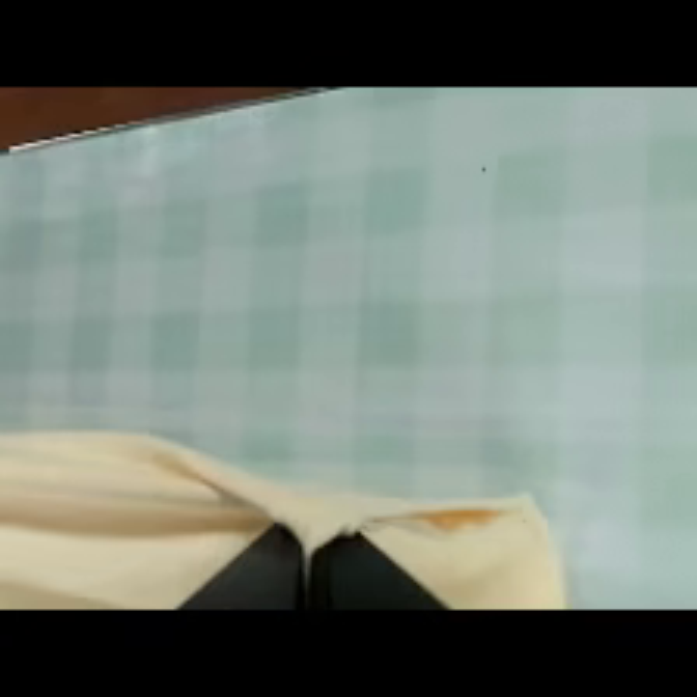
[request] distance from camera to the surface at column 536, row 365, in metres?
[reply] I'd say 0.385 metres.
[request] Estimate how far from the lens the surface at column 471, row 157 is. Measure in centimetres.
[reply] I'd say 41.4 centimetres.
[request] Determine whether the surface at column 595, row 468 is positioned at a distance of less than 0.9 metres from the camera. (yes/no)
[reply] yes
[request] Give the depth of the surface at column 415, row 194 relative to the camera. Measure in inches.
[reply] The depth is 16.8 inches.
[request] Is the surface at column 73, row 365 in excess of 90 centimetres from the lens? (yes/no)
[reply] no
